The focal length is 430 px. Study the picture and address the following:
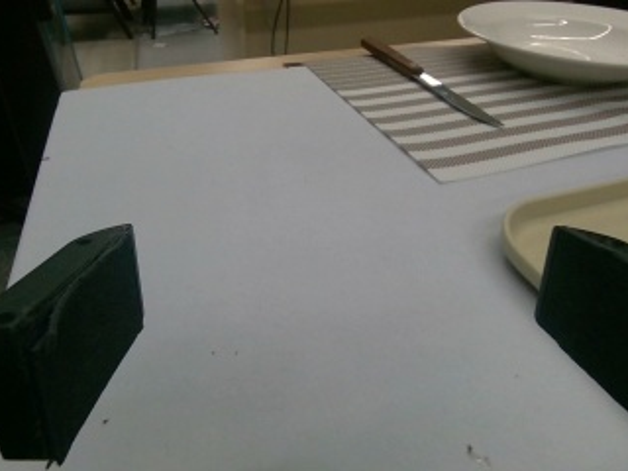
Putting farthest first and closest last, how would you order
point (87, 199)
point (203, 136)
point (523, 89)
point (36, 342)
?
point (523, 89) → point (203, 136) → point (87, 199) → point (36, 342)

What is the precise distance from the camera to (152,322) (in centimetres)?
17.3

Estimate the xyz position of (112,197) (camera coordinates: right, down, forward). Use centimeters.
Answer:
(-11.4, -2.2, 23.7)

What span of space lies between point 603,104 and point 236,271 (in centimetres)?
33.8

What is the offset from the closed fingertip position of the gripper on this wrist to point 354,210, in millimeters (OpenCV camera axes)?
(17, -15, 121)

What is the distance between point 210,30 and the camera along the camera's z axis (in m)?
2.931

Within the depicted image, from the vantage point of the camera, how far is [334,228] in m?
0.221

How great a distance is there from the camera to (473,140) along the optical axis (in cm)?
30.2

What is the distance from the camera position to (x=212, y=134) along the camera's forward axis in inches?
11.64

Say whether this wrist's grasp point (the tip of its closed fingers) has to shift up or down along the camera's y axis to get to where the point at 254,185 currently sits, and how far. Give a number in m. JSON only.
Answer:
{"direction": "up", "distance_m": 0.031}

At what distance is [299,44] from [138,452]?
1616mm

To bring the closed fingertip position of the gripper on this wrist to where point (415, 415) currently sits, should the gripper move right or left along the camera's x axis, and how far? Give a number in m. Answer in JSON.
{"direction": "right", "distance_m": 0.030}

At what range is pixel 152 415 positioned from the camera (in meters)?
0.143

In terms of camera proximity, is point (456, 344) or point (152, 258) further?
point (152, 258)

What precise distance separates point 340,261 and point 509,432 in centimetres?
9.5

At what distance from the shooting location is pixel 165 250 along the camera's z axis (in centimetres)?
20.6

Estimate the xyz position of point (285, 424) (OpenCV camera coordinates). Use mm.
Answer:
(-10, 64, 142)

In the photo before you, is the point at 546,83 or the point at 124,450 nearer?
the point at 124,450

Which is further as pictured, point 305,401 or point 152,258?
point 152,258

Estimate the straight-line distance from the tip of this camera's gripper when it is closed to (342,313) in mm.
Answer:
74

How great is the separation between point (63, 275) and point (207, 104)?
29.1 cm

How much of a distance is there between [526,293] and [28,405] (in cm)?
18.7

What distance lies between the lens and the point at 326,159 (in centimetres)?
27.4

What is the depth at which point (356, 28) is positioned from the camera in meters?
1.599

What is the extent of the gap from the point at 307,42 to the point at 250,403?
5.270 ft

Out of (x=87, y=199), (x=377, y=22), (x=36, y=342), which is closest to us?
(x=36, y=342)

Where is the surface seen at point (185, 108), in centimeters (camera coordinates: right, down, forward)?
(-10.1, -9.9, 32.9)
